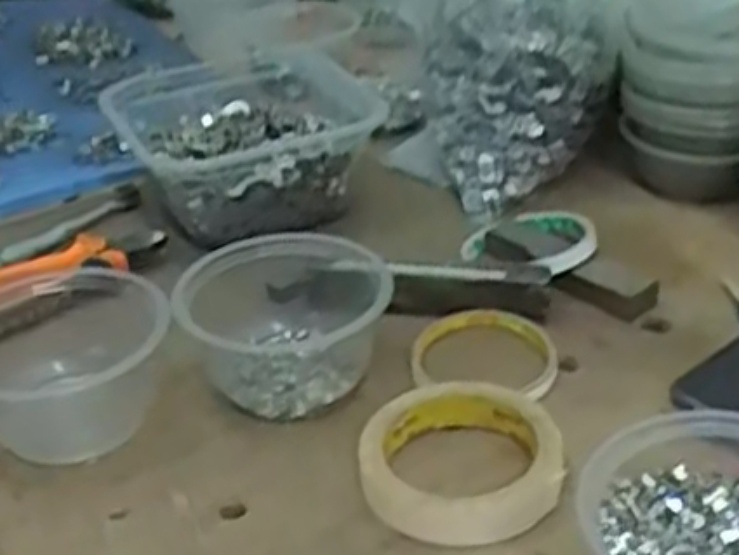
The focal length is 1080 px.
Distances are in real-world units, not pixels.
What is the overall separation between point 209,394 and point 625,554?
0.28 m

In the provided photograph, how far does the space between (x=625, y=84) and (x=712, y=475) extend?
14.40 inches

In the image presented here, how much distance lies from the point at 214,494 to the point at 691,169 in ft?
1.35

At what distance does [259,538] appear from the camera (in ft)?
1.67

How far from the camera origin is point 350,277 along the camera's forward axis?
667mm

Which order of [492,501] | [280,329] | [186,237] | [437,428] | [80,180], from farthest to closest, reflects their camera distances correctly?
[80,180], [186,237], [280,329], [437,428], [492,501]

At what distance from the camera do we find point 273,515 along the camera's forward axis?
0.52 meters

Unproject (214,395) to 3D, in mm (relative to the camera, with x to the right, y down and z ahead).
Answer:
(-86, 66, 605)

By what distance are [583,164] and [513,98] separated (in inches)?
3.14

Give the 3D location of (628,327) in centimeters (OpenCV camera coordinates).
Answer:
(15.5, 3.0, 64.4)

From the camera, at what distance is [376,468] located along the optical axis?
0.51 metres

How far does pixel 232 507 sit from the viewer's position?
0.53m

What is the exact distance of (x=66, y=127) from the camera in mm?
942

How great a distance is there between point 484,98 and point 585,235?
141mm

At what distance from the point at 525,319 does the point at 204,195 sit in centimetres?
23.3

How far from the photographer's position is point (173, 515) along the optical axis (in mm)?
520

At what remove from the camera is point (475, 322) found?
0.65 meters

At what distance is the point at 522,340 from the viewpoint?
0.65 m

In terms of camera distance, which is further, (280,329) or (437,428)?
(280,329)

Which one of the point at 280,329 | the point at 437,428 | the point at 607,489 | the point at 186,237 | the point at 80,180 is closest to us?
the point at 607,489

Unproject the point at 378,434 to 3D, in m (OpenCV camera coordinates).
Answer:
(0.004, 0.078, 0.541)

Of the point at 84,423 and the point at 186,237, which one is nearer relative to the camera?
the point at 84,423
